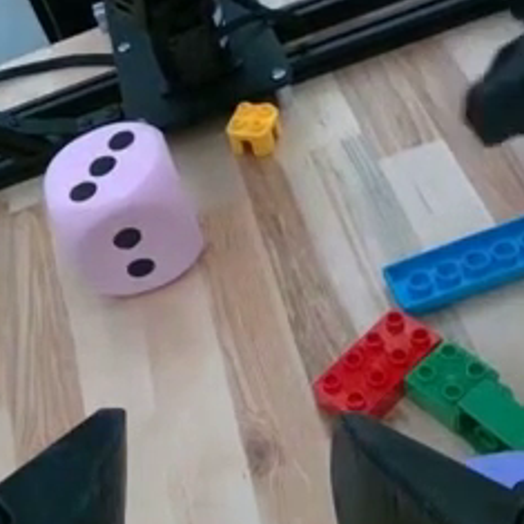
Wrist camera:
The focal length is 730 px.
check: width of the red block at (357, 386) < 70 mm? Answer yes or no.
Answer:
yes
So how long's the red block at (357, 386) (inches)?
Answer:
about 2.5 in
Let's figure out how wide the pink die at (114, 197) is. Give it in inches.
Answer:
about 3.2 in
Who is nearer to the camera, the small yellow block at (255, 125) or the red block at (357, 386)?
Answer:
the red block
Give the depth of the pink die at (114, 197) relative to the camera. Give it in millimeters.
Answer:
about 415 mm
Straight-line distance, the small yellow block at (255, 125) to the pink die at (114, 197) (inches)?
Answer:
about 5.6 in
